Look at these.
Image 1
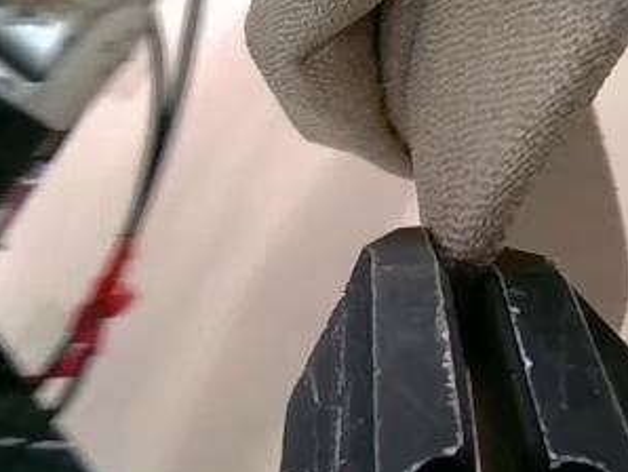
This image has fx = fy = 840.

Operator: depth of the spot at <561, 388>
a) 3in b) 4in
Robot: a) 3in
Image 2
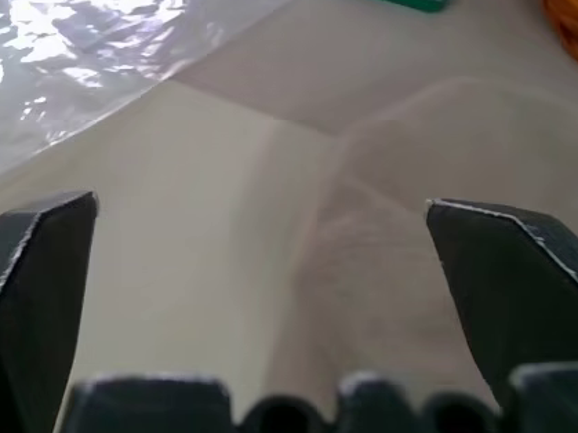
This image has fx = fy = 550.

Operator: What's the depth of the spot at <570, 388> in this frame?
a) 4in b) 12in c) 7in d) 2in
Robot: d) 2in
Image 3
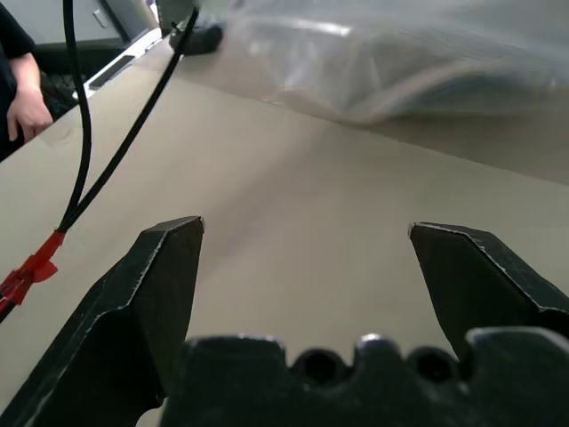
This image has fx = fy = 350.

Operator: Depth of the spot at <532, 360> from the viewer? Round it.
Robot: 2in
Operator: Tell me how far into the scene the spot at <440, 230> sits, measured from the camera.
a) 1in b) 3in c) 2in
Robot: b) 3in
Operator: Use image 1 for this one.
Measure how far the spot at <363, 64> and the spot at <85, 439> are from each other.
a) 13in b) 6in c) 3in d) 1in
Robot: a) 13in
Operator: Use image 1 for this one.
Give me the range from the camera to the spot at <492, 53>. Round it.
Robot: 4in
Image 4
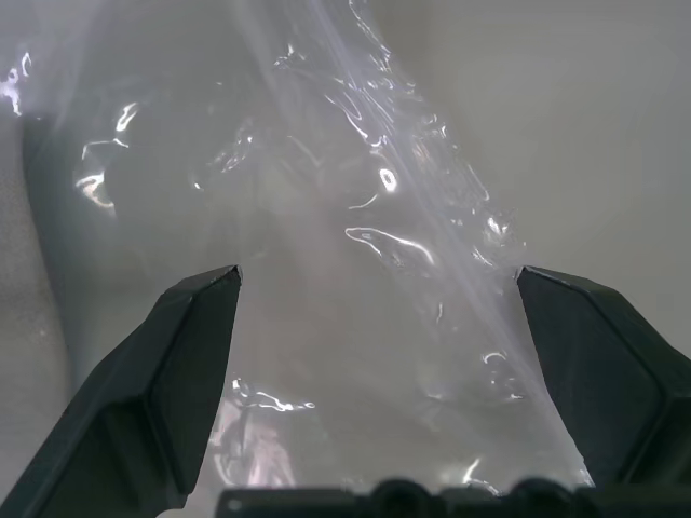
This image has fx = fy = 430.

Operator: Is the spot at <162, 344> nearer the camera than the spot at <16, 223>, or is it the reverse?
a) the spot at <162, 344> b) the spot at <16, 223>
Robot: a) the spot at <162, 344>
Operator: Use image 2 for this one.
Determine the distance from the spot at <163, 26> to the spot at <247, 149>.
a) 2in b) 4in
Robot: b) 4in
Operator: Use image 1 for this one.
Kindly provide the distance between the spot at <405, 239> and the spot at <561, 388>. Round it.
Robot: 1in
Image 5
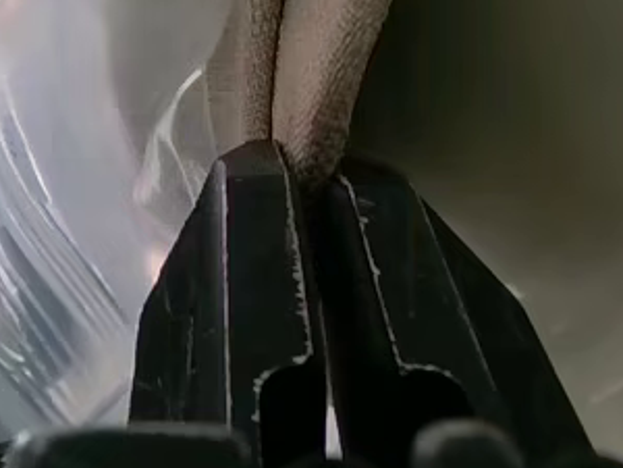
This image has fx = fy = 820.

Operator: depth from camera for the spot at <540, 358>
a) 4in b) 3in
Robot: b) 3in
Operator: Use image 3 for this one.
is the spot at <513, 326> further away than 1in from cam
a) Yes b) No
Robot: a) Yes
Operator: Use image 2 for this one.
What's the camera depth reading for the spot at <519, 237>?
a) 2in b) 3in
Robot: b) 3in
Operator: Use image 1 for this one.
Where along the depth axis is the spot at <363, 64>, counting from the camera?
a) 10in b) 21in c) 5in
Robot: c) 5in
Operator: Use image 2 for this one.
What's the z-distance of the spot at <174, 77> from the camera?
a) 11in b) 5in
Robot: a) 11in
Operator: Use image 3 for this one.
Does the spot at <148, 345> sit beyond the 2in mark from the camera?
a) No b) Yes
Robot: b) Yes
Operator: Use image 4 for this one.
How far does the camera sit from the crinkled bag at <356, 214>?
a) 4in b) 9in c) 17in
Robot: a) 4in
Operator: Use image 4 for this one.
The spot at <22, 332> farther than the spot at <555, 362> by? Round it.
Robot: 1in
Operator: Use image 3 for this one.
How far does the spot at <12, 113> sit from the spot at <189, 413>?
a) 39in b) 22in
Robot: a) 39in
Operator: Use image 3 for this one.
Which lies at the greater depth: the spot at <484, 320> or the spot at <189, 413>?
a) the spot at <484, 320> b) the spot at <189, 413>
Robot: a) the spot at <484, 320>
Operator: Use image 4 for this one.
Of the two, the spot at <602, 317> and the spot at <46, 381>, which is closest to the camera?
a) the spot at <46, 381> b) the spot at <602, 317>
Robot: b) the spot at <602, 317>
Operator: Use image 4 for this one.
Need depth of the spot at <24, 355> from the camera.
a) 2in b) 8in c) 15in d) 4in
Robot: d) 4in
